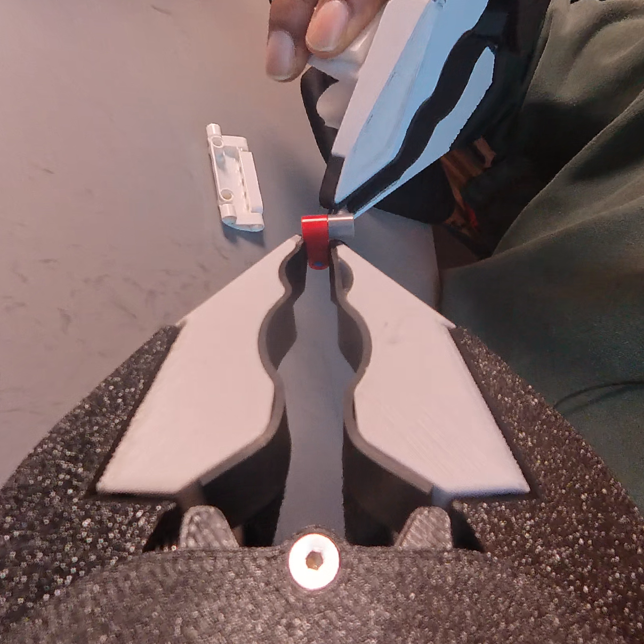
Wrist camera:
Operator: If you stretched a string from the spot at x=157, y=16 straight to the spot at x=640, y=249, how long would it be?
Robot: about 30.7 cm
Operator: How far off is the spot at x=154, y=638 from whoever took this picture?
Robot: about 4.9 cm
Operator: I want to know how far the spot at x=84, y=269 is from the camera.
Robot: about 15.6 cm
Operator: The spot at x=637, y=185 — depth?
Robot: about 26.8 cm
